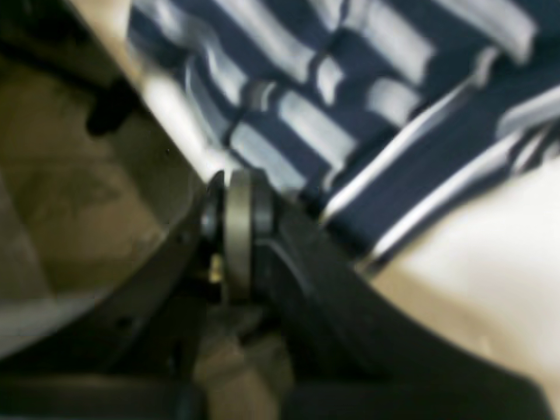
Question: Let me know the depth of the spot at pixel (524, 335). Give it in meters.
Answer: 0.14 m

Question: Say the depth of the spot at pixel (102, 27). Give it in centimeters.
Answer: 25 cm

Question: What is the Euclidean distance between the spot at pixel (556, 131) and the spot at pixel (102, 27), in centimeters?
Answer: 30 cm

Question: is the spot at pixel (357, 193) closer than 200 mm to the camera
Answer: yes

